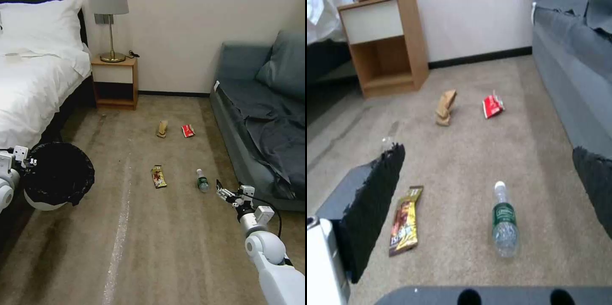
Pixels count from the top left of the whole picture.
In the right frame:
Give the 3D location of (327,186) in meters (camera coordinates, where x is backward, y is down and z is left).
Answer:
(-0.829, 0.099, 0.513)

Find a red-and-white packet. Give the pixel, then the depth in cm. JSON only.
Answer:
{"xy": [492, 106], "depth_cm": 102.2}

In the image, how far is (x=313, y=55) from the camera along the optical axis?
1233mm

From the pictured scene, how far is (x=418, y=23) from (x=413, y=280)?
1428 millimetres

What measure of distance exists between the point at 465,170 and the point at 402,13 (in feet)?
3.12

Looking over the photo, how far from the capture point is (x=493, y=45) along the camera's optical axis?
5.369ft

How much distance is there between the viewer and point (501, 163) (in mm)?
734

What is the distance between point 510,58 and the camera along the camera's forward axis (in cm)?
164.1

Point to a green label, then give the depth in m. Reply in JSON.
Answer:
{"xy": [504, 222], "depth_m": 0.469}

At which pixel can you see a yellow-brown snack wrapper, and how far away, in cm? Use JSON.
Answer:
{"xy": [405, 221], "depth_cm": 59.9}

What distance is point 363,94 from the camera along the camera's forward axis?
4.973 ft

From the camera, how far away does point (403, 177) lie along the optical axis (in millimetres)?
776

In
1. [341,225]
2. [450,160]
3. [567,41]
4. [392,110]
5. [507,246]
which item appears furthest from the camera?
[392,110]

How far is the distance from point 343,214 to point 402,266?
1.649 feet

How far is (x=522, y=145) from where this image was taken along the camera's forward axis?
790 mm

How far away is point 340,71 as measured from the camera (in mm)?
1898

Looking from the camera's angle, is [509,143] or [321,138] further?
[321,138]

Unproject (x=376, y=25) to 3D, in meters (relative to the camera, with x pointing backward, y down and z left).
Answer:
(-1.291, -0.584, 0.505)

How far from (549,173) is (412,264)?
459mm

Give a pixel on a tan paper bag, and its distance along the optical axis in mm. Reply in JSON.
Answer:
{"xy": [446, 107], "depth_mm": 1006}

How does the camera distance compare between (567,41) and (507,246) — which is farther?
(567,41)
